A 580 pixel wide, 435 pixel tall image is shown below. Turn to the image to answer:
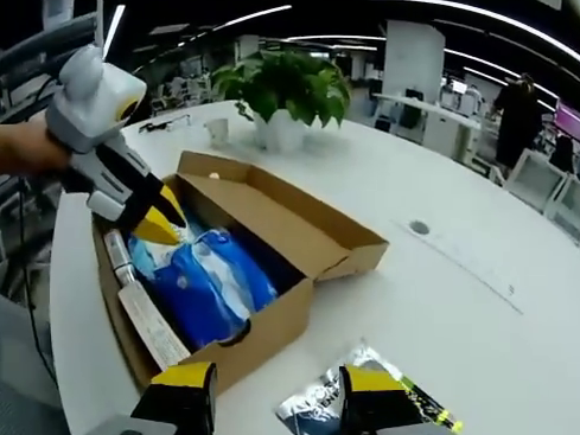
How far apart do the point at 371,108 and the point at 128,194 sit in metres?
4.98

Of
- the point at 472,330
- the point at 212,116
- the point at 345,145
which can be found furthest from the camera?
the point at 212,116

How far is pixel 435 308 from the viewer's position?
27.2 cm

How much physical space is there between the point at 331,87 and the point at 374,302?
20.92 inches

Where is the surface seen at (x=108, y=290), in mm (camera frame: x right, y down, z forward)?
(-181, 68, 195)

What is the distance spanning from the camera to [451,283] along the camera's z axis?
1.007 feet

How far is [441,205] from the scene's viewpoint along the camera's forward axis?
497mm

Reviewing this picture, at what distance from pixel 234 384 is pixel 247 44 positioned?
696.4 centimetres

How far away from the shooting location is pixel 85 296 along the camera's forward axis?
0.852 ft

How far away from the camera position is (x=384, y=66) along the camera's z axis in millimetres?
4531

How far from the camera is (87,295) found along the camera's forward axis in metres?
0.26

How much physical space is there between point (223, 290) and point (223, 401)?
10.8cm

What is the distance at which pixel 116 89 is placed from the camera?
140 mm

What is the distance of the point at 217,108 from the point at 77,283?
138.4cm

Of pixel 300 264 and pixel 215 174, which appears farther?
pixel 215 174

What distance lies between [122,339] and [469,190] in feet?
2.67

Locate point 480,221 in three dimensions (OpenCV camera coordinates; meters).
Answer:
(0.443, -0.008, 0.460)

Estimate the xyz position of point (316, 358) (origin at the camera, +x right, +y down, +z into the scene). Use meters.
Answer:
(0.028, 0.140, 0.223)

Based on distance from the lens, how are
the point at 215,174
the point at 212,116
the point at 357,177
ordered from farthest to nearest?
1. the point at 212,116
2. the point at 357,177
3. the point at 215,174

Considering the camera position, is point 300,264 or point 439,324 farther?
point 439,324

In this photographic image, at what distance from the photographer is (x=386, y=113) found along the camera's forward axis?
4096mm

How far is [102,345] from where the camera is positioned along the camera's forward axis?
0.673ft
